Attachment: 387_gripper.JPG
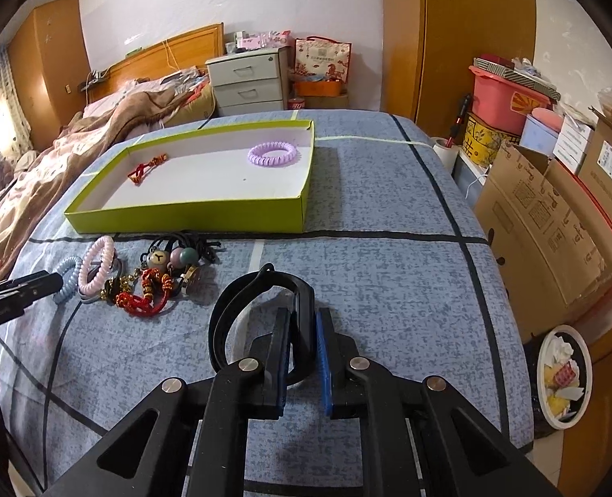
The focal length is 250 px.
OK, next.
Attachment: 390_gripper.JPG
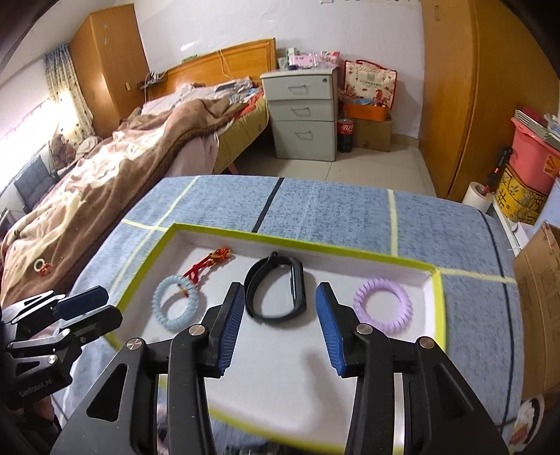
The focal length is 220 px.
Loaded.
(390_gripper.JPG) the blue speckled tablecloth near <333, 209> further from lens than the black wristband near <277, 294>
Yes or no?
Yes

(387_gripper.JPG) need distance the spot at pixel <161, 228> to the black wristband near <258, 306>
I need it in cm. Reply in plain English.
11.6 centimetres

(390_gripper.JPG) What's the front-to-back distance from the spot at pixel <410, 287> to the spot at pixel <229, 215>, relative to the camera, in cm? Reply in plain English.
Around 10.5 centimetres deeper.

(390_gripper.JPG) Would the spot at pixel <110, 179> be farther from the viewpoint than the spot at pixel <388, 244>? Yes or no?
Yes

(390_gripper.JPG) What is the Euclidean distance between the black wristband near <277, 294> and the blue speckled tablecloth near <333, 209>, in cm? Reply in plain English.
It comes to 12.2 centimetres.

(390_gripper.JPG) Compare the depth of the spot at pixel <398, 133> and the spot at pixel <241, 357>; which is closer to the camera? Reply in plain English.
It looks like the spot at pixel <241, 357> is nearer.

